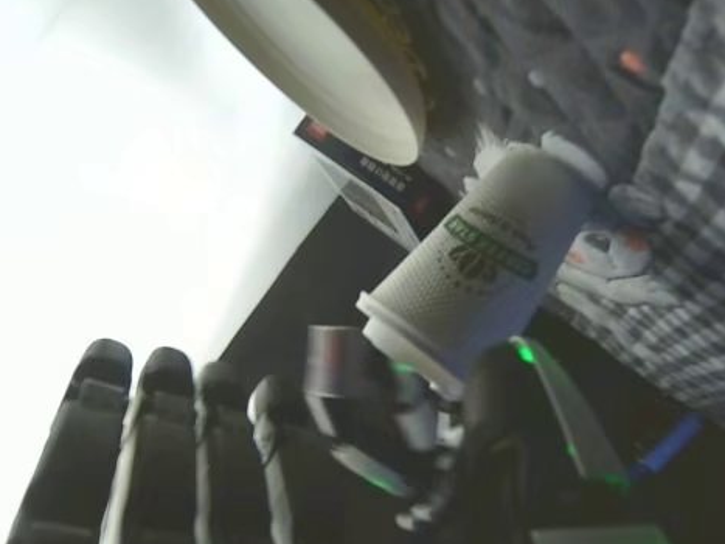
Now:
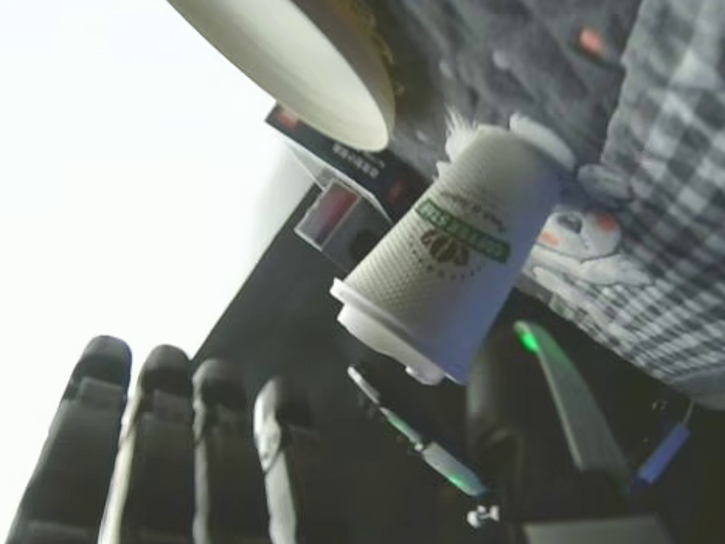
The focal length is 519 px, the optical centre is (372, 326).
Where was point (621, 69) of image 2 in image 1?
[661, 90]
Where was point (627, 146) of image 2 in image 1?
[662, 167]
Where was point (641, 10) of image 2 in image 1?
[685, 32]
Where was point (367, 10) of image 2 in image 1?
[403, 26]
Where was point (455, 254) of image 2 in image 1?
[483, 270]
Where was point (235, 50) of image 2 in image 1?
[267, 62]
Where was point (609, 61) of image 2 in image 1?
[648, 82]
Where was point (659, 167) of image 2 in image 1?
[693, 188]
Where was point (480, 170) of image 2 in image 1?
[510, 187]
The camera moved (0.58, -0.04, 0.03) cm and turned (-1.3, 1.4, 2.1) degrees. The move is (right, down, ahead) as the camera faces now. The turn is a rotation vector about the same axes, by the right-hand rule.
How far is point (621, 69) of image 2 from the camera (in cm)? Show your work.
In image 1: (661, 90)
Lens distortion: small
Without the rotation = (661, 90) rotated by (1.3, -1.4, -2.1) degrees = (639, 69)
Disparity in x = 639 - 621 = 18 px
Pixels from centre = 639 - 372 = 267 px
Depth = (focal length * move right - pixels from centre * move ahead) / disparity = (519 * 0.58 - 267 * 0.03) / 18 = (301.02 - 8.01) / 18 = 293.01 / 18 = 16.3 cm
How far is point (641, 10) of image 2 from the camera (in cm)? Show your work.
In image 1: (685, 32)
Lens distortion: too large to triangulate
Depth ~ 14.1 cm
